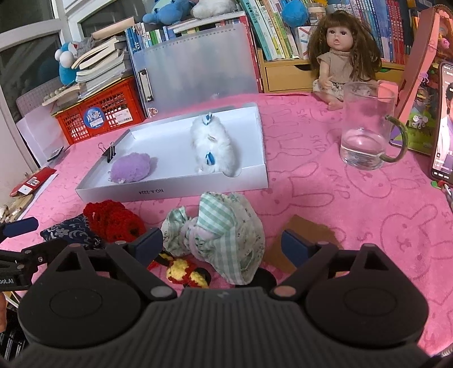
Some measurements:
1. How long is the white fluffy toy at pixel (x=214, y=149) in actual size? Give it in centimeters. Return JSON.
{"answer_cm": 7.0}
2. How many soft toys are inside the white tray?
Two.
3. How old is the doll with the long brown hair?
Can't tell from the photo.
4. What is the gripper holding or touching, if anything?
The gripper doesn't appear to be holding anything, though its black fingers are close to the soft toys.
5. What's the camera depth reading for the white tray at pixel (x=170, y=194)? Give it in centimeters. Return JSON.
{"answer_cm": 26.6}
